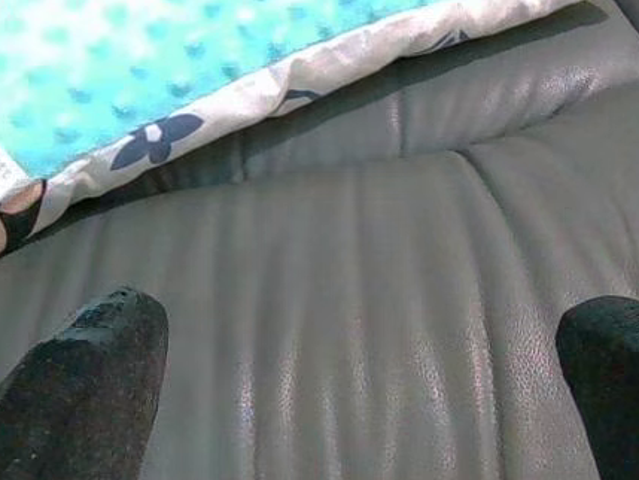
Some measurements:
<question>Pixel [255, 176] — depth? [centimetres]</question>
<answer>That's 34.0cm.</answer>
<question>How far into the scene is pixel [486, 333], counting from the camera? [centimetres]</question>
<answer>About 22.8cm from the camera.</answer>
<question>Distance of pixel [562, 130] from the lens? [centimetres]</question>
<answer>I'd estimate 31.5cm.</answer>
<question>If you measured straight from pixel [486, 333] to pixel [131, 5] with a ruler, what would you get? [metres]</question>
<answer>About 0.216m apart.</answer>
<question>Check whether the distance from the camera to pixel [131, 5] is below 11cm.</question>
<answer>no</answer>
